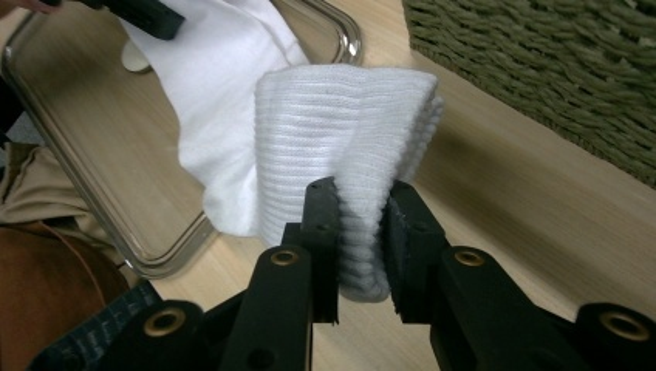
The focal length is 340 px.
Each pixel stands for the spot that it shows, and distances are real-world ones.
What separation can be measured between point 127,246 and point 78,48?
0.615 ft

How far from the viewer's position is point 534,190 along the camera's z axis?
0.505 feet

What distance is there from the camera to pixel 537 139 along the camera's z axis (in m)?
0.159

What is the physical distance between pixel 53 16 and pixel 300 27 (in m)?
0.254

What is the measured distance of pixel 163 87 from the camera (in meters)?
0.240

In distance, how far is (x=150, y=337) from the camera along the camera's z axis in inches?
2.08

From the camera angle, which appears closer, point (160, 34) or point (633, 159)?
point (633, 159)

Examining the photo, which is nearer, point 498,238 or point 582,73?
point 582,73

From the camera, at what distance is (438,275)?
7.1 cm

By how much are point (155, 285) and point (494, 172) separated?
0.658 feet

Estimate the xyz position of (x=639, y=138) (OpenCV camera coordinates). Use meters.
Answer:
(0.112, -0.017, 0.120)

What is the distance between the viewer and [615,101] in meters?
0.114

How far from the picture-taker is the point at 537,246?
0.149 metres

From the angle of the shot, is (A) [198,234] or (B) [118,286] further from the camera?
(B) [118,286]

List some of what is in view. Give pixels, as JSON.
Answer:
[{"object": "ribbed cuff", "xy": [348, 186]}]

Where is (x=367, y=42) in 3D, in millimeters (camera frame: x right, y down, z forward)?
(24, -85, 199)

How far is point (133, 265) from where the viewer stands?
20.8cm

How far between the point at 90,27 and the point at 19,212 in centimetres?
16.4
